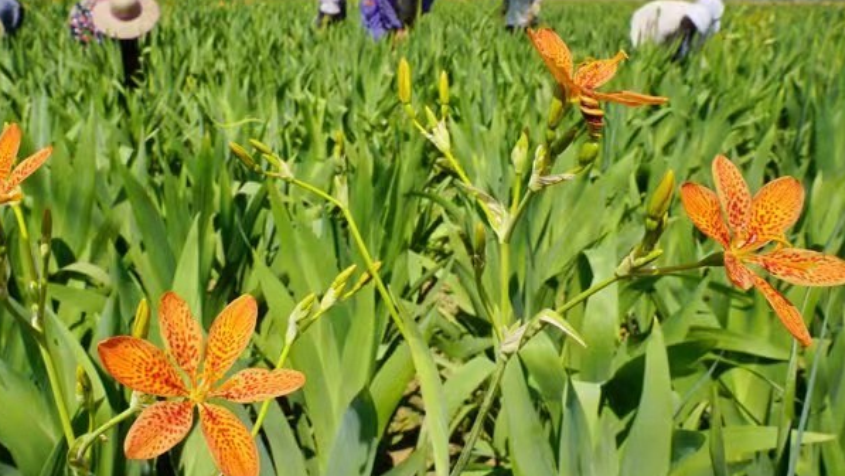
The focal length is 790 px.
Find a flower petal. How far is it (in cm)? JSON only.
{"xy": [806, 267], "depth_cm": 24.1}
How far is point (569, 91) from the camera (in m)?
0.266
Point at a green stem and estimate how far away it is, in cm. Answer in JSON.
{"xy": [477, 422], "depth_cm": 25.5}
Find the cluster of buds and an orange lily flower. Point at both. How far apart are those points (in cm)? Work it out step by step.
Cluster of buds: at (651, 227), depth ≈ 24.1 cm
Orange lily flower: at (196, 384), depth ≈ 23.3 cm
Gap across the image ≈ 14.5 cm
Depth gap = 24.1 - 23.3 = 0.8 cm
Distance = √(gap across the image² + depth gap²) = √(14.5² + 0.8²) = 14.5 cm
